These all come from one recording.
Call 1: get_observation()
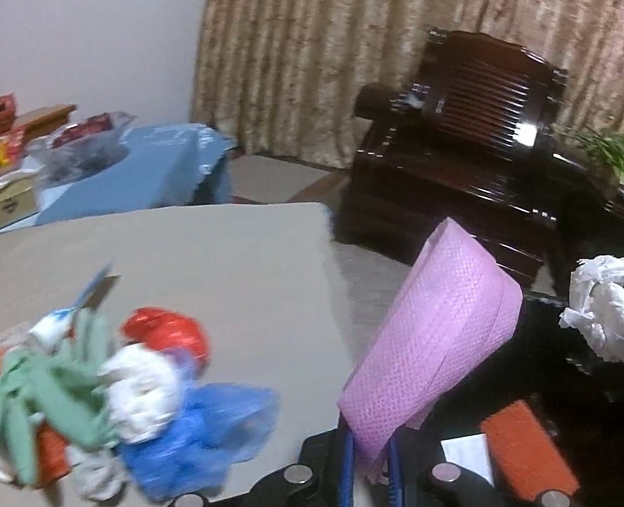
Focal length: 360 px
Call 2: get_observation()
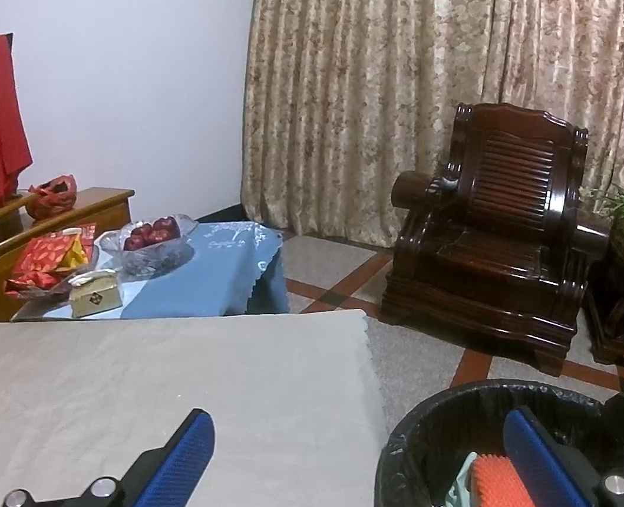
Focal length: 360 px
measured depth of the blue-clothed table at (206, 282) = 79 centimetres
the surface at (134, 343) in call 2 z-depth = 58 centimetres
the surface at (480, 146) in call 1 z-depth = 149 centimetres
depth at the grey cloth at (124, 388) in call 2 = 47 centimetres
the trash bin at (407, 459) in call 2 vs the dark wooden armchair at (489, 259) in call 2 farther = the dark wooden armchair
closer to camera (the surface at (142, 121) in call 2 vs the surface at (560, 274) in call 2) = the surface at (560, 274) in call 2
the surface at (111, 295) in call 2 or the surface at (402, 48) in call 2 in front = the surface at (111, 295) in call 2
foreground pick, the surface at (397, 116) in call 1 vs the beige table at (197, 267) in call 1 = the beige table at (197, 267) in call 1
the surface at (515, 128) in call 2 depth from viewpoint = 154 centimetres
